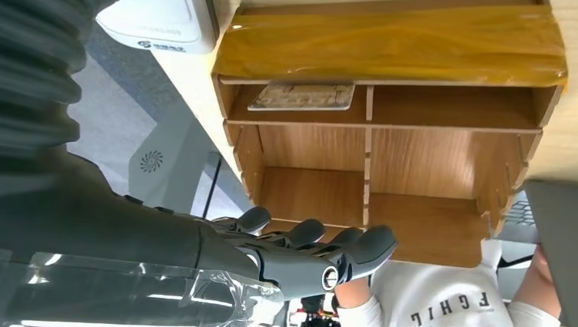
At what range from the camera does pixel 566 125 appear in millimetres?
292

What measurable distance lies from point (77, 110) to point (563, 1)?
245.3 cm

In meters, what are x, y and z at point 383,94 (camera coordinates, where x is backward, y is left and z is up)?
(-0.215, -0.062, 0.045)

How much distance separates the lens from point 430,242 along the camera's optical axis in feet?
0.915

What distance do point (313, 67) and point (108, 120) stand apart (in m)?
2.297

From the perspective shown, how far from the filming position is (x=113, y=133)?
2.348 meters

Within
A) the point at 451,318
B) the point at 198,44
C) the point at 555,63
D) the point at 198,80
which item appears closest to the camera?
the point at 555,63

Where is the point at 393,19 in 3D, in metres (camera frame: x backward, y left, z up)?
(-0.202, -0.065, 0.090)

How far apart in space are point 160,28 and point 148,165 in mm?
1083

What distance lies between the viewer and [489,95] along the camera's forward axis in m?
0.201

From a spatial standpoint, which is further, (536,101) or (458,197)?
(458,197)

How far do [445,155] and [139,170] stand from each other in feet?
3.843

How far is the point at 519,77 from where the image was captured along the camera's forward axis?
16.8cm

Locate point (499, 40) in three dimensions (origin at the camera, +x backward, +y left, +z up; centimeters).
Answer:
(-17.7, -11.6, 6.8)

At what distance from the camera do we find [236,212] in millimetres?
3655

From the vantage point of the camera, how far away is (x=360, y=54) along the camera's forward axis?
195 millimetres

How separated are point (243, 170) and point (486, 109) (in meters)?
0.173

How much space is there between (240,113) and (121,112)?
2.077 m

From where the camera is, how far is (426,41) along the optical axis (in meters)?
0.188

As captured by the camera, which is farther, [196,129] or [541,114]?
[196,129]

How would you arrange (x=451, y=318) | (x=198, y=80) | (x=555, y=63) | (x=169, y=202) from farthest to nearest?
(x=169, y=202) > (x=451, y=318) > (x=198, y=80) > (x=555, y=63)

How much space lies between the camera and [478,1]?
20.5 centimetres
